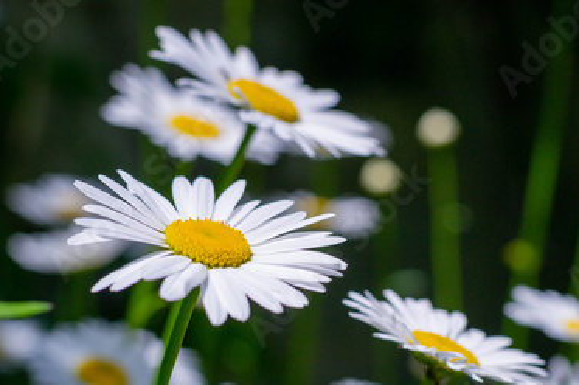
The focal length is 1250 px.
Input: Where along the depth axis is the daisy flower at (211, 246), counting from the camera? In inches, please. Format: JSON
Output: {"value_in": 9.1}
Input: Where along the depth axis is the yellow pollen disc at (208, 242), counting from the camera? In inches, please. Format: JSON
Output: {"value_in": 9.1}
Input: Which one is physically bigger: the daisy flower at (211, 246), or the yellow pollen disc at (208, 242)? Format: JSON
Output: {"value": "daisy flower"}
